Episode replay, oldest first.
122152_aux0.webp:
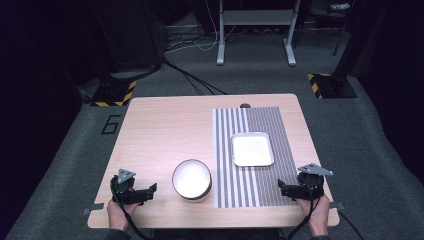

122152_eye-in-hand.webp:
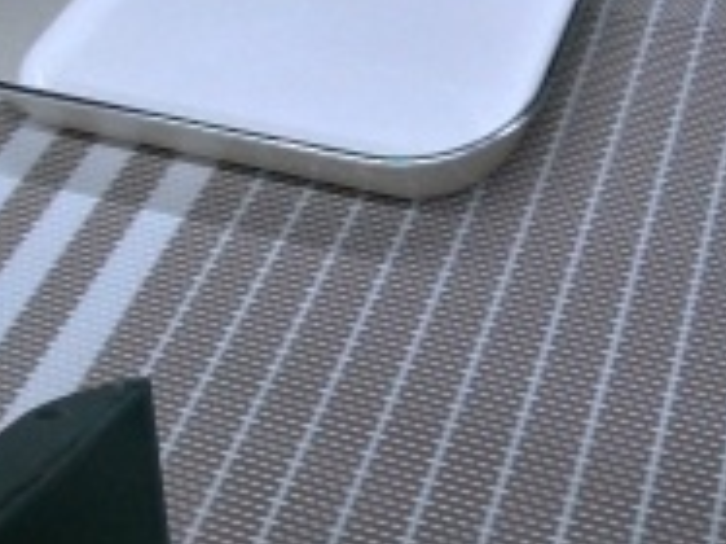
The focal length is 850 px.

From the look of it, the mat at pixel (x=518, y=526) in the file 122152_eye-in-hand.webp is fourteen centimetres from the camera.
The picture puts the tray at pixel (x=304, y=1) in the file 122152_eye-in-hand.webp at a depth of twenty-four centimetres.
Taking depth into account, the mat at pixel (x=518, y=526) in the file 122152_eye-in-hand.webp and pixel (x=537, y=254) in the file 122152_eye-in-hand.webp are six centimetres apart.
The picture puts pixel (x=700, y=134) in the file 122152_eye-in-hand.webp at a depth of nineteen centimetres.
